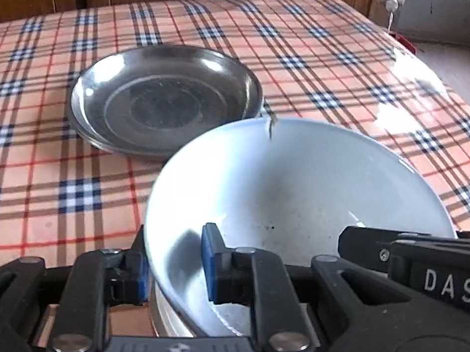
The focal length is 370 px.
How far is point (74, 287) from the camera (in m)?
0.081
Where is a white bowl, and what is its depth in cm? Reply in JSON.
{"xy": [287, 192], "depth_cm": 18.1}
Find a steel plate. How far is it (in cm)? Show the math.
Location: (140, 103)
Endpoints: (69, 102), (261, 102)
Span in pixels = 261 - 69 = 192 px
Actual span ≈ 20.8 cm
Depth = focal length × actual span / span in pixels = 370 × 20.8 / 192 = 40.1 cm
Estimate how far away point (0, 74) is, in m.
0.490
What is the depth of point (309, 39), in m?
0.585
